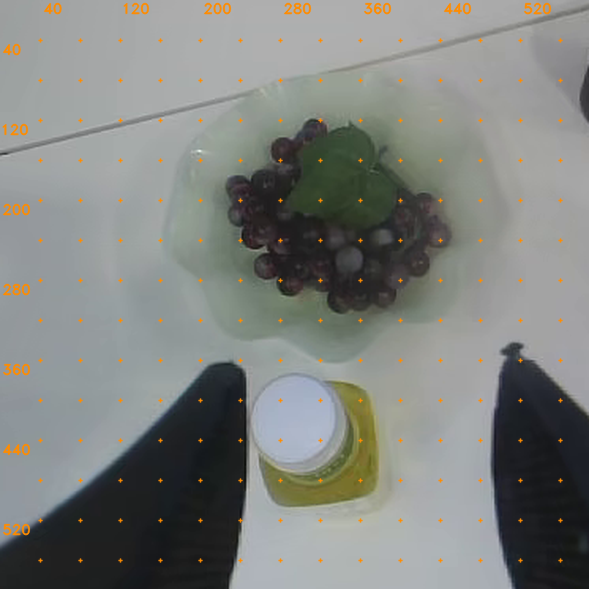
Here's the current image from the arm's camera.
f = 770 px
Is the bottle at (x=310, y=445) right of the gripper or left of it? left
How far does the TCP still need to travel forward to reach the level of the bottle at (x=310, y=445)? ~17.0 cm
